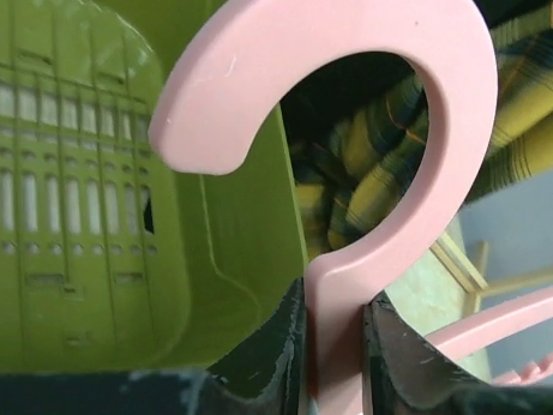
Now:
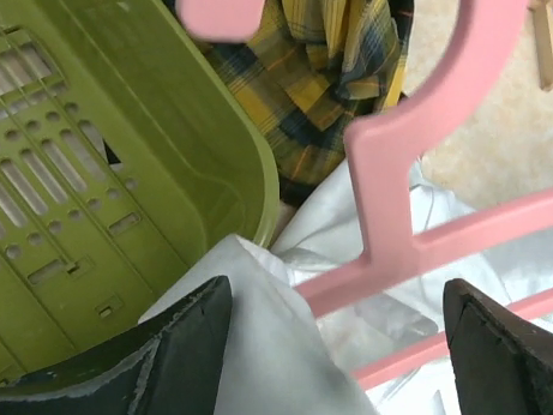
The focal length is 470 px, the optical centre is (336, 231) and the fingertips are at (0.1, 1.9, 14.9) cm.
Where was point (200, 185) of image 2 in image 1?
[213, 282]
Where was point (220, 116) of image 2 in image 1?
[282, 244]
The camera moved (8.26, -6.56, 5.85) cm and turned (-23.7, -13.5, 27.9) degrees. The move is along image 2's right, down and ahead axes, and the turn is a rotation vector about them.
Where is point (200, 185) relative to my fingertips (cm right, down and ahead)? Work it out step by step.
Match in image 1: (213, 282)
Lens distortion: small
Corrected for the turn = (213, 282) rotated by (23.7, 13.5, -27.9) degrees = (313, 117)
Shift in x = 313 - 200 = 113 px
Pixels from centre = 313 - 336 = -23 px
Depth = (focal length × move right - pixels from centre × move ahead) / shift = (470 × 8.26 - (-23) × 5.85) / 113 = (3882.2 - (-134.55)) / 113 = 4016.75 / 113 = 35.5 cm
Right of the camera = (x - centre x) × depth / focal length = (200 - 336) × 35.5 / 470 = -10.3 cm
Down from the camera = (y - centre y) × depth / focal length = (185 - 231) × 35.5 / 470 = -3.5 cm
From the fingertips = (right, down, depth) - fingertips = (-10.3, -3.5, 35.5) - (0.1, 1.9, 14.9) = (-10.4, -5.4, 20.6) cm
Would the fingertips close on that exact spot? no
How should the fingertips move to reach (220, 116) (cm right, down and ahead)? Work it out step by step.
Match in image 1: (282, 244)
Lens distortion: small
Corrected for the turn = (282, 244) rotated by (23.7, 13.5, -27.9) degrees = (354, 46)
Shift in x = 354 - 220 = 134 px
Pixels from centre = 354 - 336 = 18 px
Depth = (focal length × move right - pixels from centre × move ahead) / shift = (470 × 8.26 - 18 × 5.85) / 134 = (3882.2 - 105.3) / 134 = 3776.9 / 134 = 28.2 cm
Right of the camera = (x - centre x) × depth / focal length = (220 - 336) × 28.2 / 470 = -7.0 cm
Down from the camera = (y - centre y) × depth / focal length = (116 - 231) × 28.2 / 470 = -6.9 cm
From the fingertips = (right, down, depth) - fingertips = (-7.0, -6.9, 28.2) - (0.1, 1.9, 14.9) = (-7.1, -8.8, 13.3) cm
Would the fingertips close on that exact spot? no
